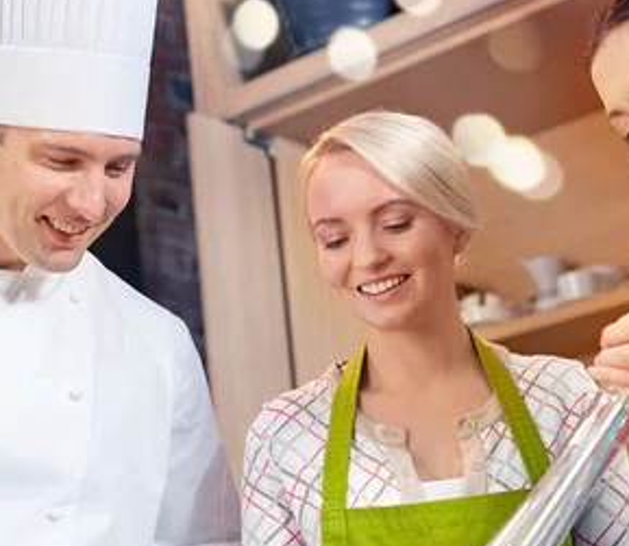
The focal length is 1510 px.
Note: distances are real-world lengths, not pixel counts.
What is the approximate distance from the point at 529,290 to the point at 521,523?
1.99 m

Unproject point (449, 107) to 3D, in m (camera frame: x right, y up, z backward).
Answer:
(0.28, 0.34, -3.17)

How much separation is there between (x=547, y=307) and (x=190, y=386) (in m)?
1.14

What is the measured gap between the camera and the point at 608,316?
2.87 metres

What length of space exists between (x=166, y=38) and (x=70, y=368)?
91.3 inches

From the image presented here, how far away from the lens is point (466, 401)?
1.80 meters

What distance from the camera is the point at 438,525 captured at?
1.70 m

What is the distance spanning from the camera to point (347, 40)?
3064mm

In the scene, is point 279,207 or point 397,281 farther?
point 279,207

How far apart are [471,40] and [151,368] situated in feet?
3.98

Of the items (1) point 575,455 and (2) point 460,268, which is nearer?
(1) point 575,455

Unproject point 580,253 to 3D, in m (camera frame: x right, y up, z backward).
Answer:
(0.56, 0.04, -3.17)

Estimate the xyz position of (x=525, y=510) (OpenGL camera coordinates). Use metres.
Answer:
(0.18, -0.20, -1.28)

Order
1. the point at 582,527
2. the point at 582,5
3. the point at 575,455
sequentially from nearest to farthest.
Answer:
the point at 575,455, the point at 582,527, the point at 582,5

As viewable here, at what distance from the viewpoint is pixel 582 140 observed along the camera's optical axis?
319cm

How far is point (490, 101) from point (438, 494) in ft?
5.03

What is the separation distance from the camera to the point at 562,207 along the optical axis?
3197 mm

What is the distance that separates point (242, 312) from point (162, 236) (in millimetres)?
790

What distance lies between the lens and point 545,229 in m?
3.22

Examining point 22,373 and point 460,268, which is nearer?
point 22,373

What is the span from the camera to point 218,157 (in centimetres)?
317

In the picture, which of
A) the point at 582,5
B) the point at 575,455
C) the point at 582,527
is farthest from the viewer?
the point at 582,5

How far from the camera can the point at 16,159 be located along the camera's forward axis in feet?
5.88
